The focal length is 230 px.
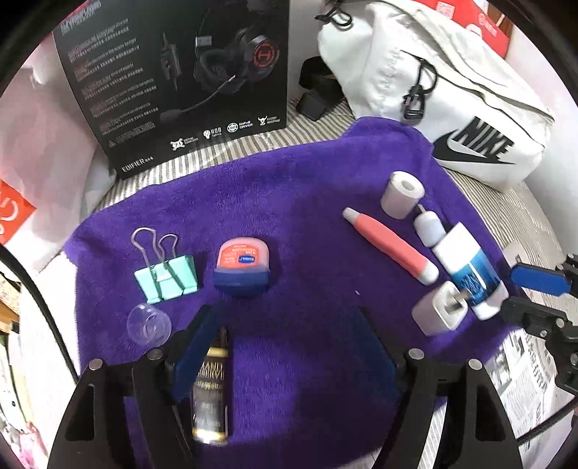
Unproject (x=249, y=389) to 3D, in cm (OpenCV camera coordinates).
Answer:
(-2.4, 9.3, 11.0)

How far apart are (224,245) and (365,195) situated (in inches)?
5.00

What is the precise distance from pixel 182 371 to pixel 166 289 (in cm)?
8.4

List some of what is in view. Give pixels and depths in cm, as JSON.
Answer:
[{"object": "dark tube", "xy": [211, 391], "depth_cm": 10.0}]

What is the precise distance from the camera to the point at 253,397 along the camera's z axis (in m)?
0.108

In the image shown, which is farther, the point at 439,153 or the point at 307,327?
the point at 439,153

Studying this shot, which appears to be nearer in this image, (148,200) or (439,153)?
(148,200)

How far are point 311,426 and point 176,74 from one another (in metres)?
0.289

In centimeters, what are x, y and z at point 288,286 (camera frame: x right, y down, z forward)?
(0.0, 3.4, 14.6)

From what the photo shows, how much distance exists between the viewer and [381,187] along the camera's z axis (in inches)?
7.64

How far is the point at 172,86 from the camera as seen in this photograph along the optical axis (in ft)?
0.499

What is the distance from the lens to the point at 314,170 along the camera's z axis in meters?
0.184

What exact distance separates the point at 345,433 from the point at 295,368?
58mm

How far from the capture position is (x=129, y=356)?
0.347 ft

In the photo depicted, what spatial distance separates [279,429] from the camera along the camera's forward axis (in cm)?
9.7

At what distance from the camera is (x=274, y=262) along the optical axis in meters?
0.155

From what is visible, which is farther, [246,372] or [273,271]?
[273,271]

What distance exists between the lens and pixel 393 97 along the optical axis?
0.173 metres
